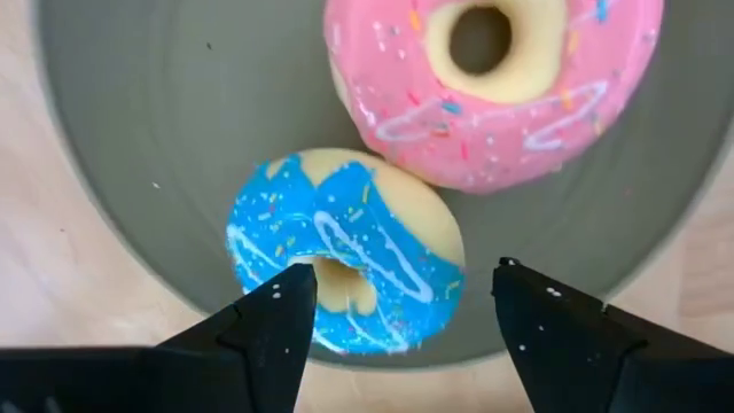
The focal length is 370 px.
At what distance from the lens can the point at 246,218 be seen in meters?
0.121

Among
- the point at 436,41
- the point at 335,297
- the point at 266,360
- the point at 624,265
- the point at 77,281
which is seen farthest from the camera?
the point at 77,281

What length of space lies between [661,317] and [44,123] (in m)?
0.271

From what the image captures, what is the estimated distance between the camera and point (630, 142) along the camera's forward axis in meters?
0.131

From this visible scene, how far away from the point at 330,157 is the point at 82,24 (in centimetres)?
8.9

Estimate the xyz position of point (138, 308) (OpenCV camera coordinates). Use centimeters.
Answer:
(-11.5, 5.0, 18.4)

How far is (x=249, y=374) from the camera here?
60 millimetres

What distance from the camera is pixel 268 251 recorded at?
4.69 inches

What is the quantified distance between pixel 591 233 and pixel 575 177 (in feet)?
0.101

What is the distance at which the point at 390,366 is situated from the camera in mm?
182

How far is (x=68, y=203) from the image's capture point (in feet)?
0.518

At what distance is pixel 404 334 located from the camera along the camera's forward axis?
0.376 ft

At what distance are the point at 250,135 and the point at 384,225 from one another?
63 mm

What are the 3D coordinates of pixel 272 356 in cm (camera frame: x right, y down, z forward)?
(-1.8, 2.8, 7.0)

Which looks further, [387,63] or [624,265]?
[624,265]

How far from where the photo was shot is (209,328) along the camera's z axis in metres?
0.065

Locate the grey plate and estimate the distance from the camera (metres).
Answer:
[150, 138], 0.132 metres

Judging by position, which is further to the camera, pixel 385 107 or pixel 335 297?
pixel 335 297
